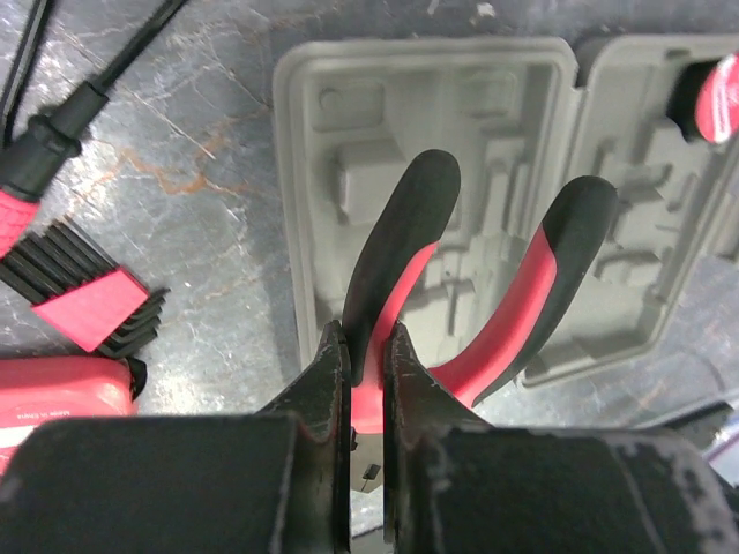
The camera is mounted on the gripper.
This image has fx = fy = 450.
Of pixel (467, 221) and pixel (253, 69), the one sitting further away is pixel (467, 221).
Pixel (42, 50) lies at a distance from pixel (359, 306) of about 127 mm.
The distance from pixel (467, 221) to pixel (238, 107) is 112 mm.
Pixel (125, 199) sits 169 mm from the camera.
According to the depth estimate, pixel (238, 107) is 166 mm from the camera.
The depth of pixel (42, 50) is 138 mm.
